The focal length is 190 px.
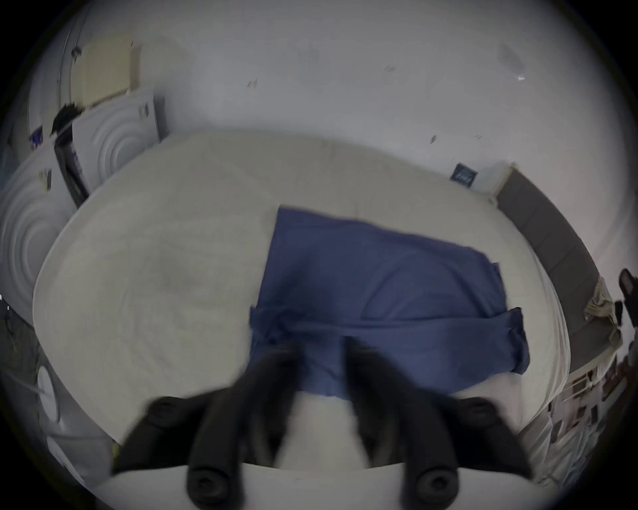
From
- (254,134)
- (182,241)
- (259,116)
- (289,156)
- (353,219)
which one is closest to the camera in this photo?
(182,241)

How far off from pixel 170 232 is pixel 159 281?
10.8 centimetres

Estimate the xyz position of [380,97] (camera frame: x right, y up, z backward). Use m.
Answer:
(0.296, 0.762, -0.671)

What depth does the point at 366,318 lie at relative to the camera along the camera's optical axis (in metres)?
0.269

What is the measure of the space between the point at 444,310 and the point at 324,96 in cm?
98.1

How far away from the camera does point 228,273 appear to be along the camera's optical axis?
271 millimetres

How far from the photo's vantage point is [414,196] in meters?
0.558

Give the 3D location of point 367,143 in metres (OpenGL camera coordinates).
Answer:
(0.252, 0.591, -0.864)

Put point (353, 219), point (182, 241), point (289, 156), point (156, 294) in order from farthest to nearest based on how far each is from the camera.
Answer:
point (289, 156), point (353, 219), point (182, 241), point (156, 294)

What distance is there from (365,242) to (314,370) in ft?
0.821

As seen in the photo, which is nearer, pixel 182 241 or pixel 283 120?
pixel 182 241

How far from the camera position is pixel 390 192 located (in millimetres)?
534

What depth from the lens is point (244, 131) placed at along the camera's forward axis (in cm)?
70.8

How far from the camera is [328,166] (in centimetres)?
56.3

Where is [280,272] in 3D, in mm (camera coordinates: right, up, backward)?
(-60, -26, -289)

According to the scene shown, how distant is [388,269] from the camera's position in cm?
33.7

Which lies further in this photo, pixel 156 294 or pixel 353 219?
pixel 353 219

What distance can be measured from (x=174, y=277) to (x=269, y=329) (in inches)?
7.05

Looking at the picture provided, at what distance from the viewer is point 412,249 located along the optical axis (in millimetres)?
384

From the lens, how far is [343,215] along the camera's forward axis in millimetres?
406

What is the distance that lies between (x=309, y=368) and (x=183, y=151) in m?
0.792

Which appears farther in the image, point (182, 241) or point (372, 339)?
point (182, 241)

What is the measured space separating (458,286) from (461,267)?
5.8cm
